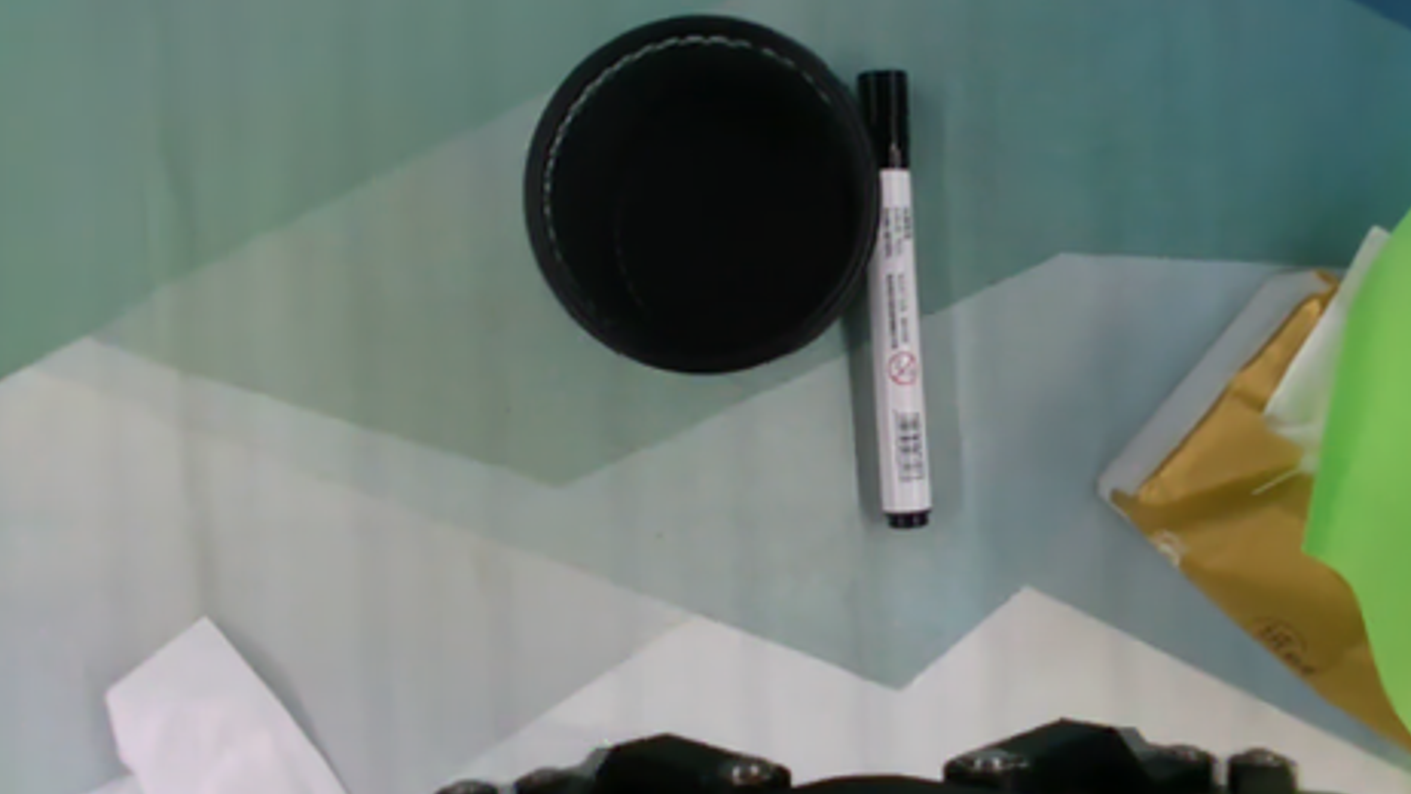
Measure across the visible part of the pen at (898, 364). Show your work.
True span ≈ 14.2 cm
Edge pixels: (882, 71), (907, 525)
Span in the image = sqrt((907 - 882)^2 + (525 - 71)^2) = 455 px
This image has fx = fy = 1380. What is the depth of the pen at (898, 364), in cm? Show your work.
Distance from the camera = focal length * true span / span in the image = 1380 * 14.2 / 455 = 43.1 cm
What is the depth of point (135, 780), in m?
0.43
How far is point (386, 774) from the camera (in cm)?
44.5
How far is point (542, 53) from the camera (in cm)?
44.1
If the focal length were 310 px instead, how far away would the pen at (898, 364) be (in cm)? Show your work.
Distance from the camera = focal length * true span / span in the image = 310 * 14.2 / 455 = 9.7 cm
